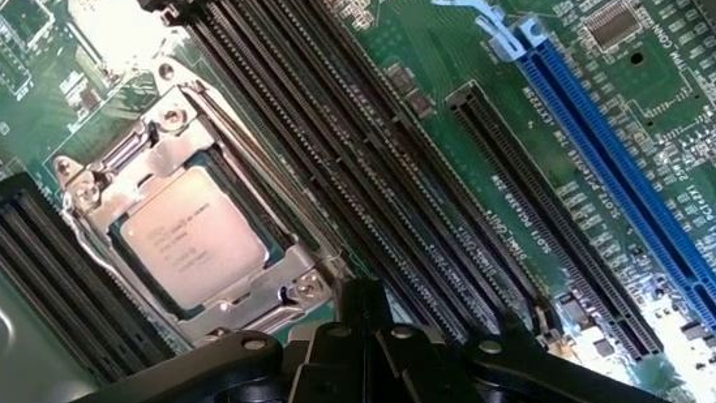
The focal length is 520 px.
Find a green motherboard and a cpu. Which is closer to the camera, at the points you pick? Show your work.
Green motherboard: at (424, 48), depth ~ 14.2 cm
Cpu: at (191, 235), depth ~ 16.8 cm
Depths: 14.2 < 16.8
Closer: green motherboard
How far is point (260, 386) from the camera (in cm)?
10.0
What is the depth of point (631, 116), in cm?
13.4
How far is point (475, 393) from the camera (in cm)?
8.3
